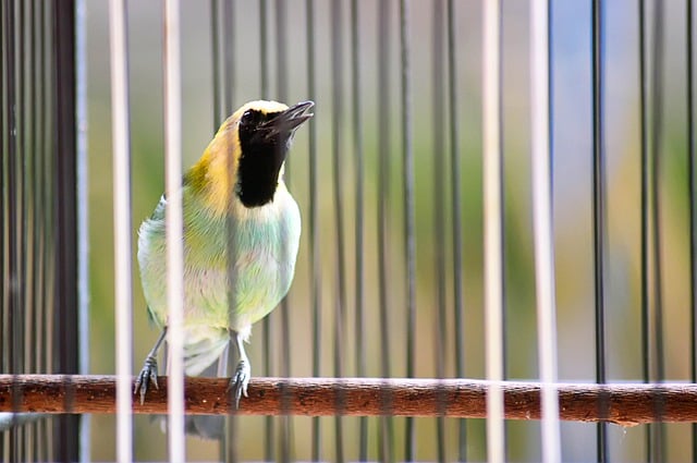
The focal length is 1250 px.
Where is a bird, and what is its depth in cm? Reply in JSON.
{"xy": [225, 244], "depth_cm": 44.3}
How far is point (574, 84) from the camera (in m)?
0.588
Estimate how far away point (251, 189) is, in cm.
45.7
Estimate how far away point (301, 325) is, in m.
0.629
